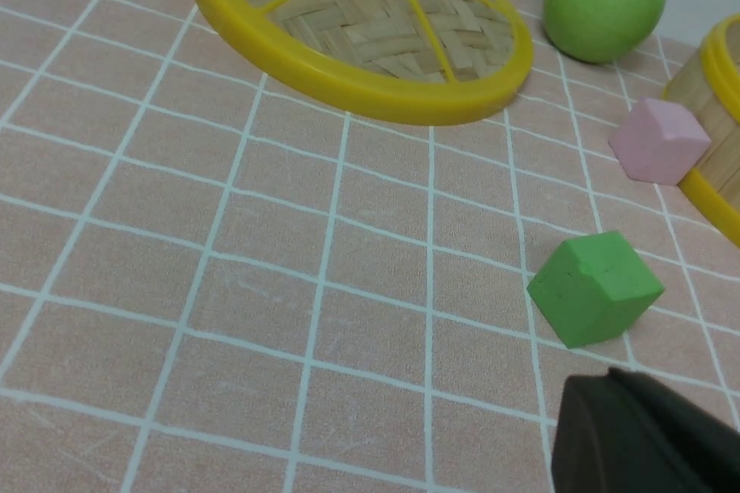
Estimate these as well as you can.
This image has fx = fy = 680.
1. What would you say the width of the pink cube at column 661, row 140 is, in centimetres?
5 cm
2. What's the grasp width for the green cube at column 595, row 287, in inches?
2 in
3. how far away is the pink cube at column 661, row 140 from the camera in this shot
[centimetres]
38 cm
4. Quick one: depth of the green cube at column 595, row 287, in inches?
11 in
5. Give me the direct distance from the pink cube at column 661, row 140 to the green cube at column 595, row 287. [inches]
6 in
